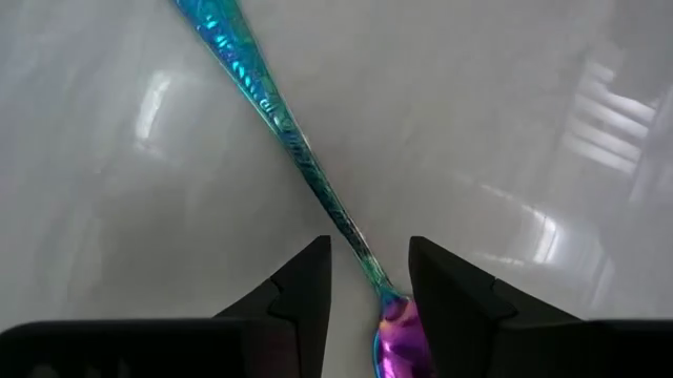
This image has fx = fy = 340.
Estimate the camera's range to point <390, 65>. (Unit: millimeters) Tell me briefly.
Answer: Point <390, 65> sits about 129 millimetres away.
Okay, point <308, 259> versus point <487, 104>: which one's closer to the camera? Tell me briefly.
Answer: point <308, 259>
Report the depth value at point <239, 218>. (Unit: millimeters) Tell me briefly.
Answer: It's roughly 118 millimetres from the lens.
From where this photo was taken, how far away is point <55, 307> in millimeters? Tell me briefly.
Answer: 104 millimetres from the camera.
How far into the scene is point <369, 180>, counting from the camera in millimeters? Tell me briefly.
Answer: Point <369, 180> sits about 131 millimetres away.
